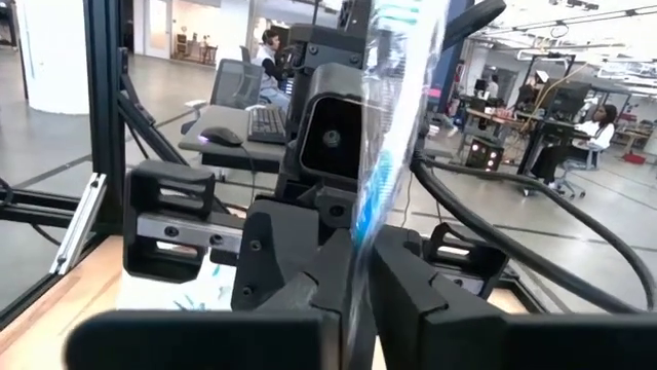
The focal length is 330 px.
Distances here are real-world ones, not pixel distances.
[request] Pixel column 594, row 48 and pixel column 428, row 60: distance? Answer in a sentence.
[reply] My estimate is 19.5 feet.
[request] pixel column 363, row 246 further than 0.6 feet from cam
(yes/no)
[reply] No.
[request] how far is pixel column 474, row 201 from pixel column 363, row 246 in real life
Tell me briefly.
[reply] Estimated: 12.9 feet.
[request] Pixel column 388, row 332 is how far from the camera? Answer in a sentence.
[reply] The depth is 0.3 feet.
